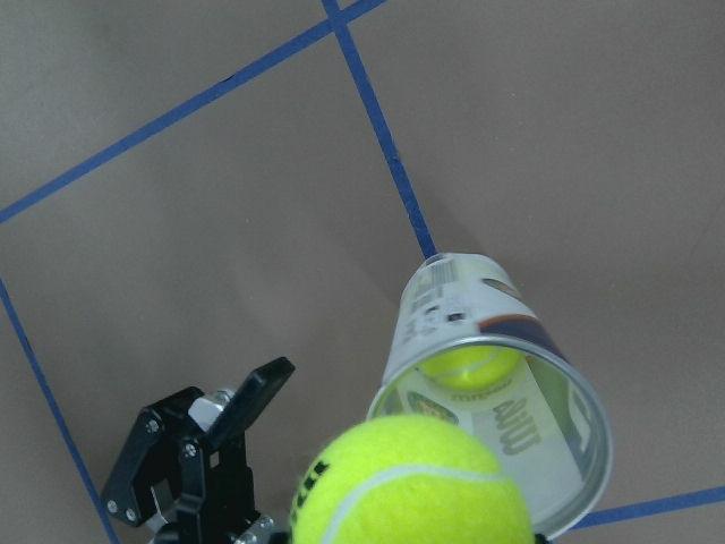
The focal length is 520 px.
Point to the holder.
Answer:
[476, 306]

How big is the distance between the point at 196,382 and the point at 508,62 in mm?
354

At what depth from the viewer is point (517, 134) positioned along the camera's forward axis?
34.7 cm

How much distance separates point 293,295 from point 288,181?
0.09 metres

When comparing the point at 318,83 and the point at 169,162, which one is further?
the point at 169,162

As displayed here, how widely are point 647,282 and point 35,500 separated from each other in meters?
0.61

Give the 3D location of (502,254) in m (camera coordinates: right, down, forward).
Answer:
(0.097, -0.011, 0.363)

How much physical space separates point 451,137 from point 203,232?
8.36 inches

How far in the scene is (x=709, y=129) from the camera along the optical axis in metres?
0.32

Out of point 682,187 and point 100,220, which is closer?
point 682,187

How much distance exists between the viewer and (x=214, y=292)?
43.5 centimetres

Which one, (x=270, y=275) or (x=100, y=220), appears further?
(x=100, y=220)

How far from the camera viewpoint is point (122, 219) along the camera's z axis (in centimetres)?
44.8

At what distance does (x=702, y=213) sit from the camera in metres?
0.32

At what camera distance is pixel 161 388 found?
46.8 cm

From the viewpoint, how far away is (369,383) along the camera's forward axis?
0.41m

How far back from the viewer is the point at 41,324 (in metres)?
0.50

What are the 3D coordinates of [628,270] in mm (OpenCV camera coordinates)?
(174, 0, 342)
